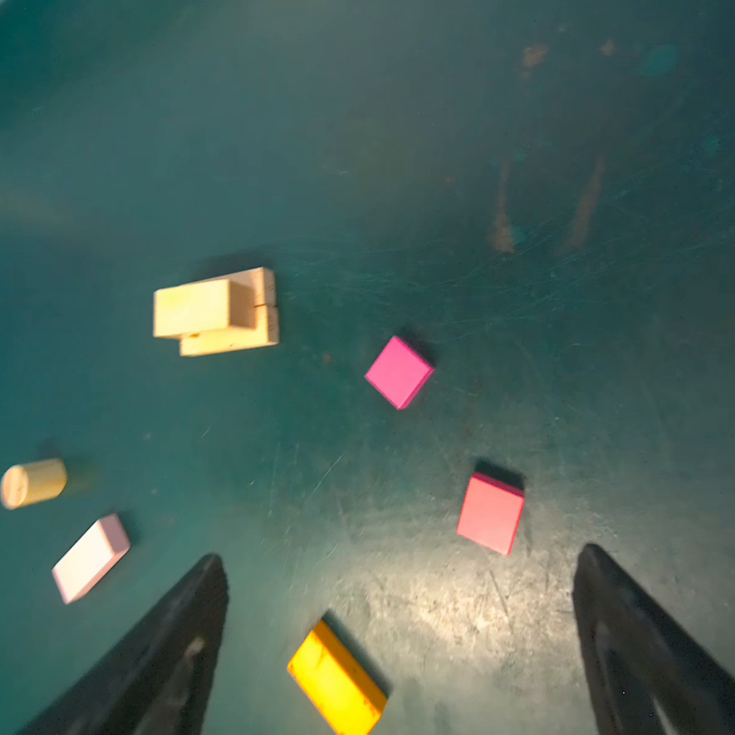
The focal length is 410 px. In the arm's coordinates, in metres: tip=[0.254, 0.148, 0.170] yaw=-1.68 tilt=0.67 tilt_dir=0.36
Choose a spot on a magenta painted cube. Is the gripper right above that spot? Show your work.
Magenta painted cube: pixel (399, 371)
Spot straight below the gripper: (477, 464)
Offset right in the picture ≈ -0.043 m
Offset up in the picture ≈ 0.052 m
Picture right, in the arm's axes = (cos(yaw), sin(yaw)) = (cos(-1.68), sin(-1.68)) = (-0.109, -0.994)
Picture up, in the arm's axes = (-sin(yaw), cos(yaw)) = (0.994, -0.109)
Move = offset right × picture right + offset up × picture up = -0.043 × (-0.109, -0.994) + 0.052 × (0.994, -0.109) = (0.056, 0.037) m
Target = tip + move = (0.254, 0.148) + (0.056, 0.037) = (0.310, 0.185) m
Length of the move = √(0.056² + 0.037²) = 0.067 m
Lined up (within 0.02 m)? 0.067 ≥ 0.02, so no
